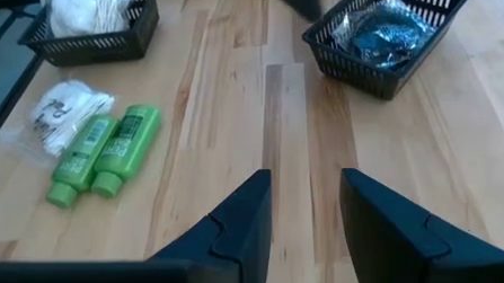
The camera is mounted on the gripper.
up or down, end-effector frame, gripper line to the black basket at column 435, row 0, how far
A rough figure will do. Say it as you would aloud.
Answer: Up four centimetres
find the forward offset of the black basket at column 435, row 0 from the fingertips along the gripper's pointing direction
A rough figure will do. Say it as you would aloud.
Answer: Thirty-three centimetres
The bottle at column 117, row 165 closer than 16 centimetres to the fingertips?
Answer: No
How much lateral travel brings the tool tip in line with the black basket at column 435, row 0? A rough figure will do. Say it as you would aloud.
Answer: Right sixteen centimetres
